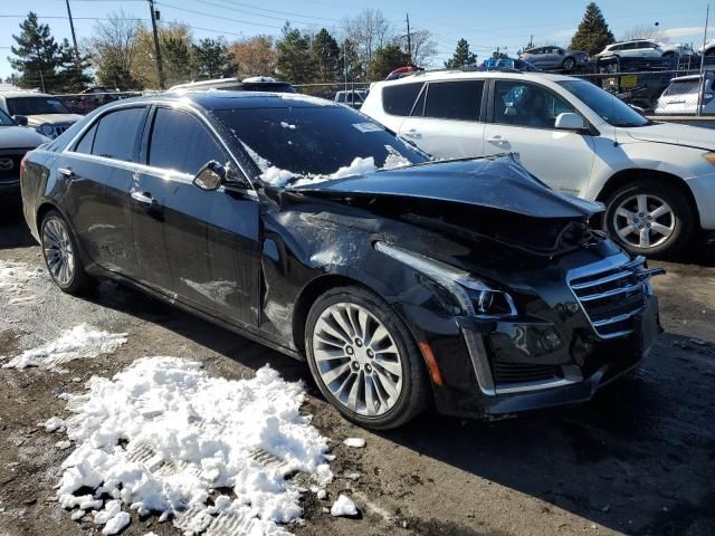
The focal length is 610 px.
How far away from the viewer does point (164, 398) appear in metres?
3.35

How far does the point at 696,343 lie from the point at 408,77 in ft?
16.8

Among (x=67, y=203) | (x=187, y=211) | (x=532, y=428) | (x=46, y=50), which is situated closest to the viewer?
(x=532, y=428)

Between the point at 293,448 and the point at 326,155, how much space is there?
6.07 ft

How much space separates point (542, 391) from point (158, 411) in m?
1.96

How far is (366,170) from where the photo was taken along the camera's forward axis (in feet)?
12.2

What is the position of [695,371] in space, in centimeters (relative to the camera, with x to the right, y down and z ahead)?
(209, 64, 376)

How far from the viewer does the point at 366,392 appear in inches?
121

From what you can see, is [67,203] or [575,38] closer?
[67,203]

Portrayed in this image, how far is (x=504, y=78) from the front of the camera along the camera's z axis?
6992 millimetres

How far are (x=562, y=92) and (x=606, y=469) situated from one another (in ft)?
16.0

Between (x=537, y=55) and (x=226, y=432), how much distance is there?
35.8m

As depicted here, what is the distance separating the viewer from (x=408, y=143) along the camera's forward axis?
14.7 ft

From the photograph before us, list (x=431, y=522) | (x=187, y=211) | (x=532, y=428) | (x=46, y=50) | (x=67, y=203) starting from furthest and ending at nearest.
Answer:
(x=46, y=50)
(x=67, y=203)
(x=187, y=211)
(x=532, y=428)
(x=431, y=522)

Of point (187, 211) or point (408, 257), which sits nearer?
point (408, 257)

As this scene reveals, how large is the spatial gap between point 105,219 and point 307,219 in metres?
1.97

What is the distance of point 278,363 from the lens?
153 inches

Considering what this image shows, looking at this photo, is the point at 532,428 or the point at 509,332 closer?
the point at 509,332

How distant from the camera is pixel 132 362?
3.92 m

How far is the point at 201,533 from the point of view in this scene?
7.90 feet

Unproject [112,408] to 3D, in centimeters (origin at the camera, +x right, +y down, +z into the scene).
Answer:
(-131, 75, 324)

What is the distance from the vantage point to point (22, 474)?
280 cm

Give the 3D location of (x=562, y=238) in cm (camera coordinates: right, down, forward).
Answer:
(102, -15, 303)
